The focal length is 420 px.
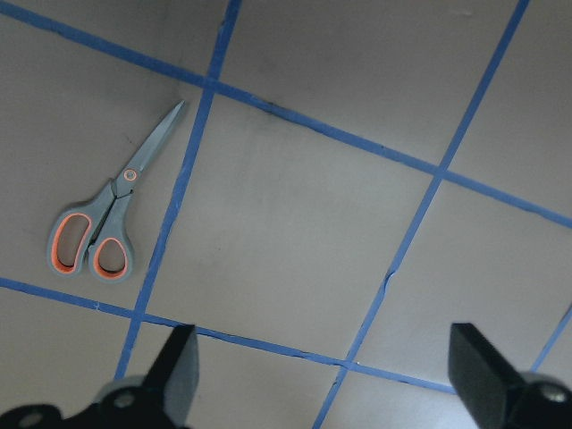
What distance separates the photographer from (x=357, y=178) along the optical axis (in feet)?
1.347

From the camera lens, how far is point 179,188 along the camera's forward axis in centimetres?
38.9

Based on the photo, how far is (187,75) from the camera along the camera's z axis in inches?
14.13

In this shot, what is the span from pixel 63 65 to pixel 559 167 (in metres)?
0.487

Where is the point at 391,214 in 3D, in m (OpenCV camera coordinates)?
(0.101, 0.001, 0.429)

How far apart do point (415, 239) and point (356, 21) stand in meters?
0.222

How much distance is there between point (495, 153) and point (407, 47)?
0.143 m

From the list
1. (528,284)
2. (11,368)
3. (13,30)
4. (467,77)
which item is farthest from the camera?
(528,284)

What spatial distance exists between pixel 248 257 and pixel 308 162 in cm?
11.3

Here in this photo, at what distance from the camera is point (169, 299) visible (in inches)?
16.69

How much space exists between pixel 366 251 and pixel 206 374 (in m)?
0.221

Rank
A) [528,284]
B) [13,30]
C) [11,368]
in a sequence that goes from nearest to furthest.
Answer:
1. [13,30]
2. [11,368]
3. [528,284]

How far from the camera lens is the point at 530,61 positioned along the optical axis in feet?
1.303

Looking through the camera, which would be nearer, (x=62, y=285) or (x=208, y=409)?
(x=62, y=285)

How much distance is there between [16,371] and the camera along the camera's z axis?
1.395 ft

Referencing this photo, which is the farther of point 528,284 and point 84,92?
point 528,284

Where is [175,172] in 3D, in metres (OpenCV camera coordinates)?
(-0.108, -0.038, 0.384)

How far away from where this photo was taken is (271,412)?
0.489m

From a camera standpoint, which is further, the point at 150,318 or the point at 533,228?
the point at 533,228

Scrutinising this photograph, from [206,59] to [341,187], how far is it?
0.559 ft

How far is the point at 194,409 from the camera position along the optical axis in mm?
473

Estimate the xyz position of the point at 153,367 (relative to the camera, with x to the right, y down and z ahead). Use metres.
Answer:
(-0.037, 0.041, 0.110)

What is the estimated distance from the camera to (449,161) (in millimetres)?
419
